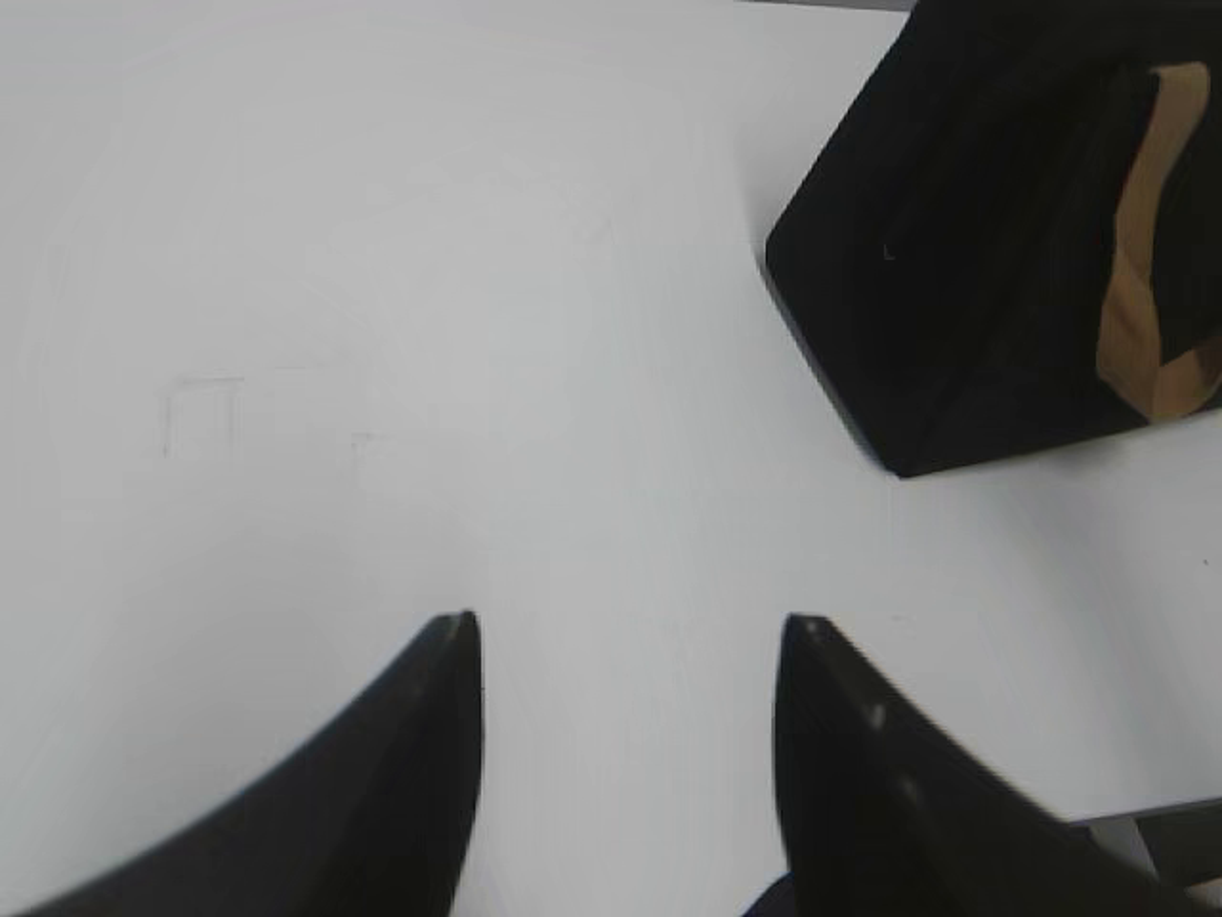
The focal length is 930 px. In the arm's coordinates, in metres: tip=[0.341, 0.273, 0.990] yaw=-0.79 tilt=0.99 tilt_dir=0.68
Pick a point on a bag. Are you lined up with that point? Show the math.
Bag: at (993, 251)
Spot straight below the gripper: below the picture
Offset right in the picture ≈ 0.136 m
Offset up in the picture ≈ 0.190 m
Picture right, in the arm's axes = (cos(yaw), sin(yaw)) = (cos(-0.79), sin(-0.79)) = (0.704, -0.710)
Picture up, in the arm's axes = (-sin(yaw), cos(yaw)) = (0.710, 0.704)
Move = offset right × picture right + offset up × picture up = 0.136 × (0.704, -0.710) + 0.190 × (0.710, 0.704) = (0.231, 0.037) m
New position = tip + move = (0.341, 0.273) + (0.231, 0.037) = (0.572, 0.310) m
Distance to move = √(0.231² + 0.037²) = 0.234 m
Lined up (within 0.02 m)? 0.234 ≥ 0.02, so no
